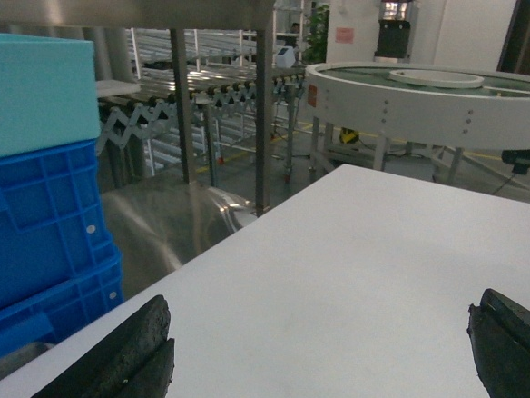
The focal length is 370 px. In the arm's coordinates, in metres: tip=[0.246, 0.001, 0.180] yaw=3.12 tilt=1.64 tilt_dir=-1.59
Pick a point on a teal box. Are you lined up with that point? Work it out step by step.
Teal box: at (39, 90)
Where the gripper would land if it went straight down: below the image
Offset right in the image: about -0.255 m
Offset up in the image: about 0.302 m
Image right, in the arm's axes = (cos(yaw), sin(yaw)) = (cos(3.12), sin(3.12)) = (-1.000, 0.022)
Image up, in the arm's axes = (-sin(yaw), cos(yaw)) = (-0.022, -1.000)
Move = offset right * image right + offset up * image up = -0.255 * (-1.000, 0.022) + 0.302 * (-0.022, -1.000) = (0.248, -0.308) m
Target = tip + move = (0.246, 0.001) + (0.248, -0.308) = (0.494, -0.307) m
Length of the move = sqrt(0.248^2 + (-0.308)^2) = 0.395 m
Lined up (within 0.02 m)? 0.395 >= 0.02, so no
